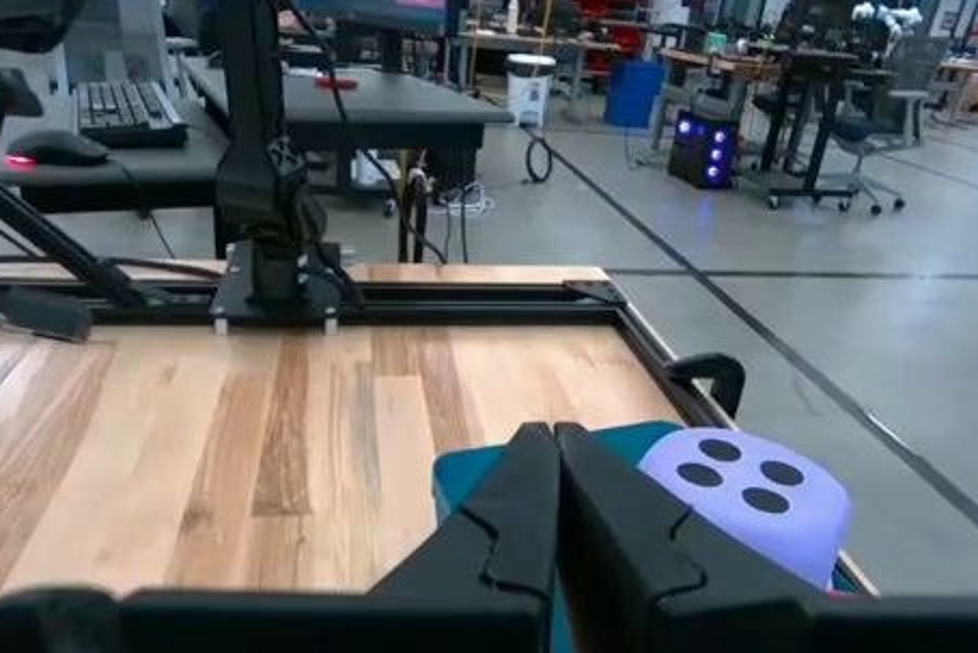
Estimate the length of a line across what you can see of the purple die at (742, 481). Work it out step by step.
True size ≈ 7.9 cm
Opposite edges: (665, 436), (844, 541)
Apparent size = √((844 - 665)² + (541 - 436)²) = 208 px
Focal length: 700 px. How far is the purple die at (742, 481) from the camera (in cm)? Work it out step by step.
Distance = focal length × true size / apparent size = 700 × 7.9 / 208 = 26.6 cm
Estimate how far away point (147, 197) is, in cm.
95.2
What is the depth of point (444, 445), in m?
0.56
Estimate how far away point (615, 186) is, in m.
4.71
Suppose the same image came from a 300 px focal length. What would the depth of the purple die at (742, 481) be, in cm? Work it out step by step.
Distance = focal length × true size / apparent size = 300 × 7.9 / 208 = 11.4 cm
